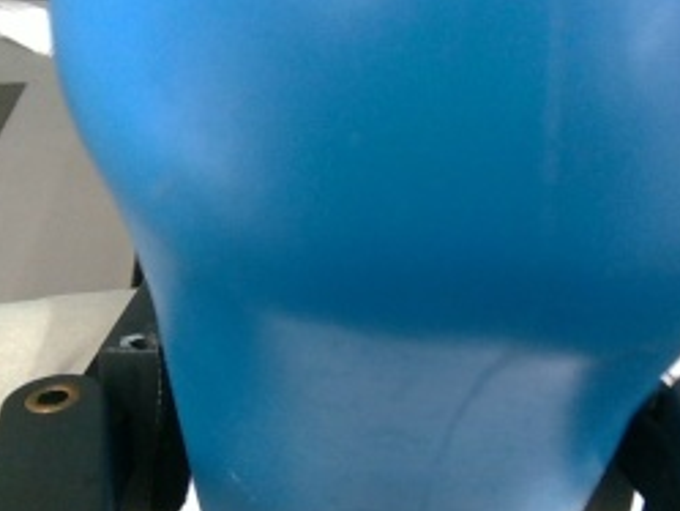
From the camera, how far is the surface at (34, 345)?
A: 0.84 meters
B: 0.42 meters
B
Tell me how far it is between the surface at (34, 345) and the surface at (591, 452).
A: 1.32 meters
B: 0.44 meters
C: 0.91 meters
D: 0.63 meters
B
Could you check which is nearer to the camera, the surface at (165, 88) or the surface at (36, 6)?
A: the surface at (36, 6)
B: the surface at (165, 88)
B
